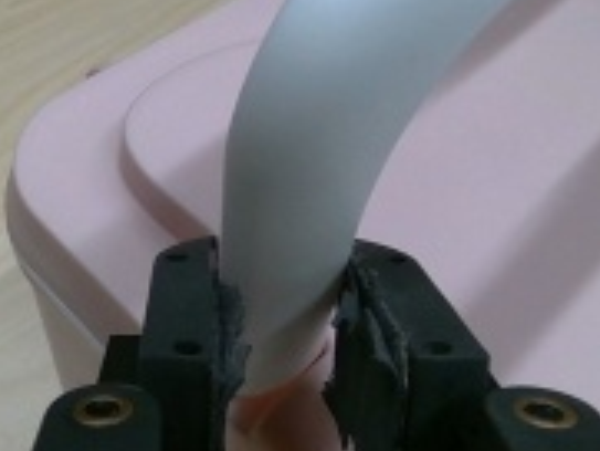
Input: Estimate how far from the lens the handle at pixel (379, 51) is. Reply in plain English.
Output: In camera coordinates, the handle at pixel (379, 51) has a depth of 3.1 in.
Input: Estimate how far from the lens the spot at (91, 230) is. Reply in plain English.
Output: In camera coordinates, the spot at (91, 230) has a depth of 6.1 in.
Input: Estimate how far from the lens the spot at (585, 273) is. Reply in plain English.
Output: In camera coordinates, the spot at (585, 273) has a depth of 6.1 in.
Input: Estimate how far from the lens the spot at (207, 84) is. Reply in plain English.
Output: In camera coordinates, the spot at (207, 84) has a depth of 6.9 in.
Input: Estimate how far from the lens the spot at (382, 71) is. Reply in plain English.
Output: In camera coordinates, the spot at (382, 71) has a depth of 3.1 in.
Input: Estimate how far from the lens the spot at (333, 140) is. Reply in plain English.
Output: In camera coordinates, the spot at (333, 140) has a depth of 3.2 in.
